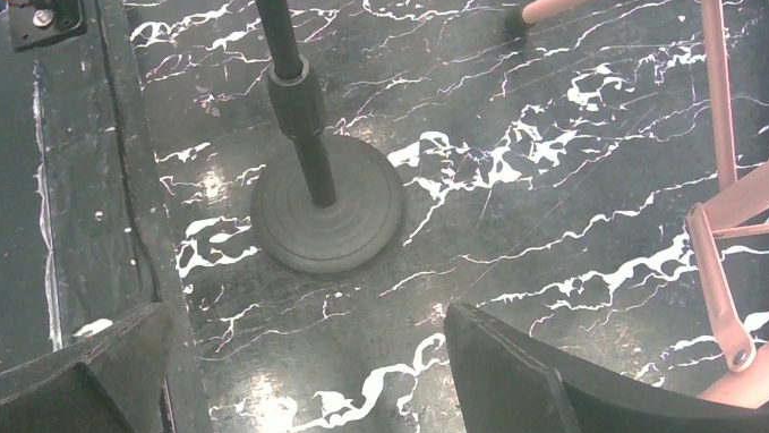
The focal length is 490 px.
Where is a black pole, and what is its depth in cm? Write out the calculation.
Location: (295, 92)
Edges: (269, 94), (318, 82)
Apparent span = sqrt((318 - 269)**2 + (94 - 82)**2) = 50 px
Real span ~ 2.3 cm
Depth = focal length * real span / apparent span = 490 * 2.3 / 50 = 22.5 cm
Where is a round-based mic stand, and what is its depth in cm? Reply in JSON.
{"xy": [325, 222], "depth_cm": 34.7}
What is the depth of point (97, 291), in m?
0.360
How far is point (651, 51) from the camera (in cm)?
35.9
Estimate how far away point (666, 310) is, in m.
0.300
